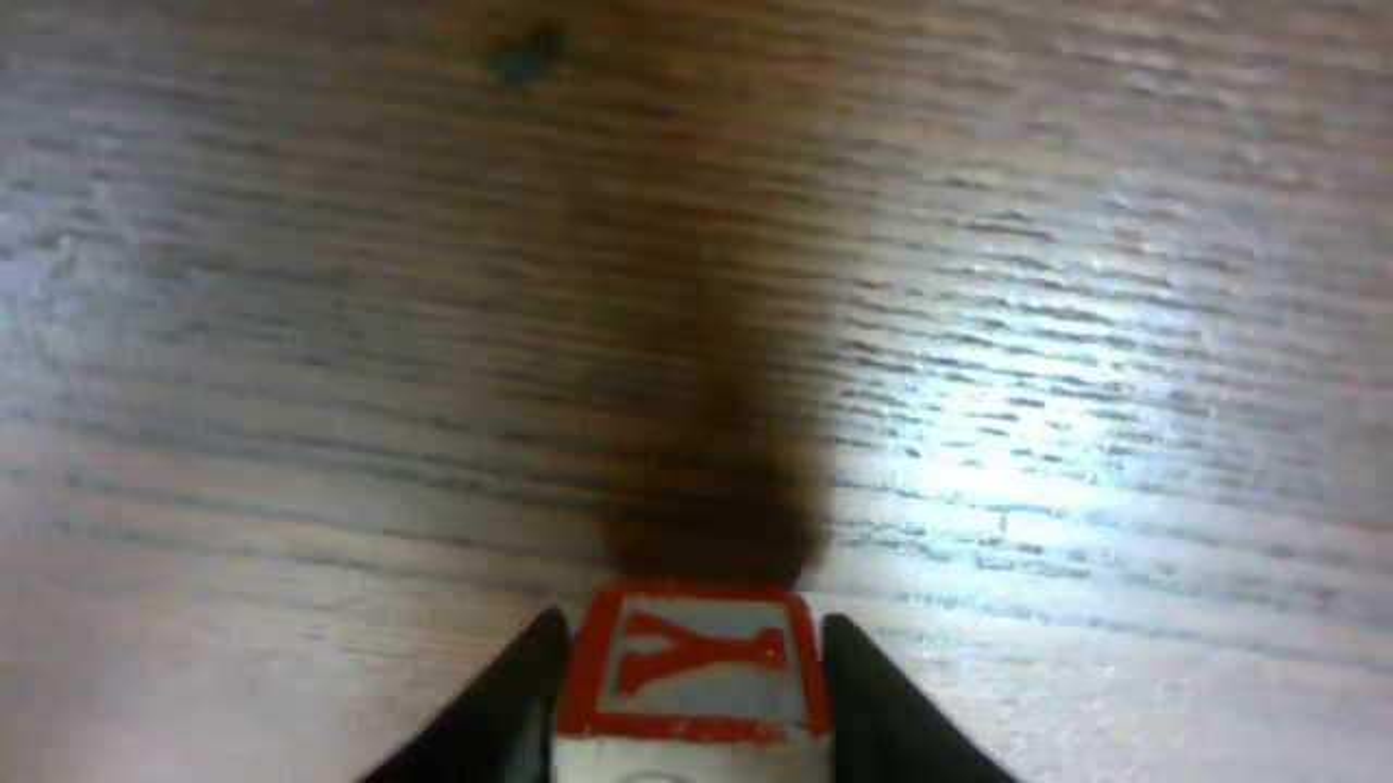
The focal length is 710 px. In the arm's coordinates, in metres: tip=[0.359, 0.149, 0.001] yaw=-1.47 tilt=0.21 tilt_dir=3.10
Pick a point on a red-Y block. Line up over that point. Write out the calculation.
Red-Y block: at (693, 662)
Where the gripper would land: (691, 593)
Offset right in the picture: about 0.001 m
Offset up in the picture: about 0.017 m (as if seen from straight overhead; perspective puts the point's pixel below the landing spot)
Picture right, in the arm's axes = (cos(yaw), sin(yaw)) = (cos(-1.47), sin(-1.47)) = (0.101, -0.995)
Picture up, in the arm's axes = (-sin(yaw), cos(yaw)) = (0.995, 0.101)
Move = offset right * picture right + offset up * picture up = 0.001 * (0.101, -0.995) + 0.017 * (0.995, 0.101) = (0.017, 0.001) m
Goal = tip + move = (0.359, 0.149) + (0.017, 0.001) = (0.376, 0.150) m
Distance to move = sqrt(0.017^2 + 0.001^2) = 0.017 m
Lined up already (within 0.02 m)? 0.017 < 0.02, so yes
